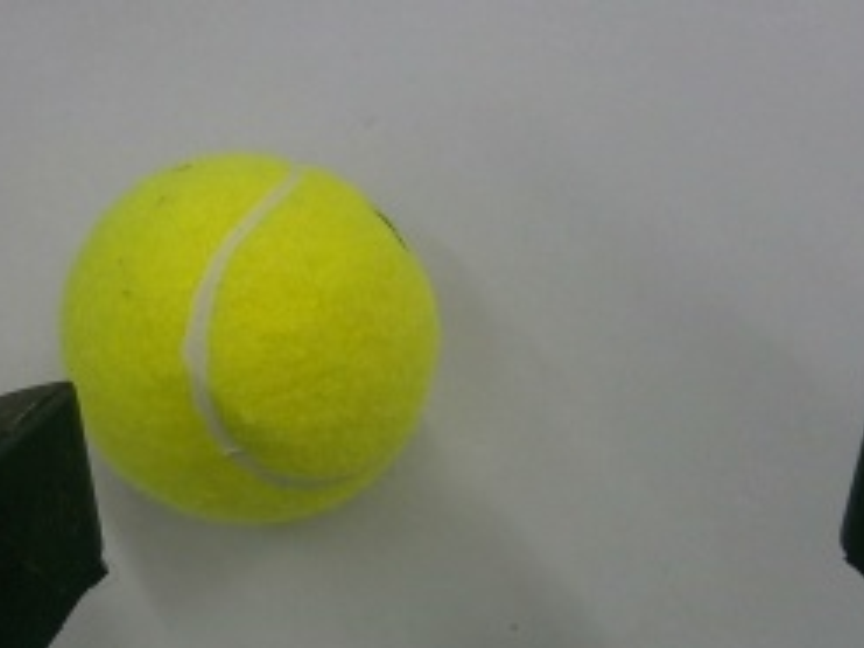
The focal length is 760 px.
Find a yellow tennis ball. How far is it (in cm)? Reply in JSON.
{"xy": [250, 309], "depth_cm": 11.1}
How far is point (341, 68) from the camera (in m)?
0.217
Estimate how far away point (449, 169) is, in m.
0.203
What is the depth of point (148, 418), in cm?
11.5
